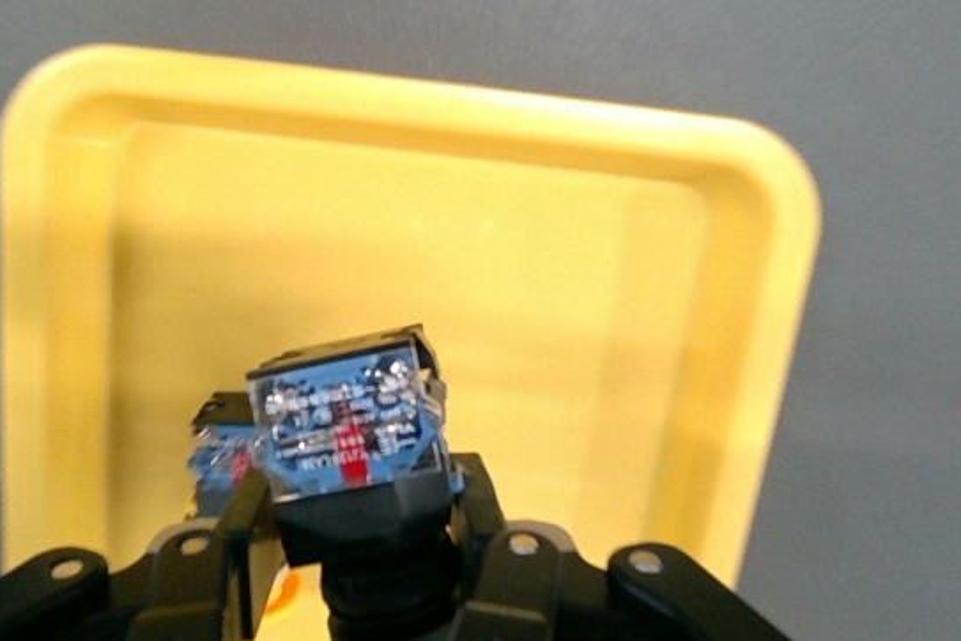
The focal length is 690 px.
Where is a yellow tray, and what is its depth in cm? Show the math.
Location: (600, 262)
Edges: (0, 305), (797, 322)
Size in the image = sqrt((797 - 0)^2 + (322 - 305)^2) = 797 px
Real size: about 26.8 cm
Distance from the camera = focal length * real size / size in the image = 690 * 26.8 / 797 = 23.2 cm
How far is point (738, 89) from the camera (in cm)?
24.5
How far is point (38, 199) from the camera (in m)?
0.219
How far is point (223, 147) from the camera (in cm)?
24.4
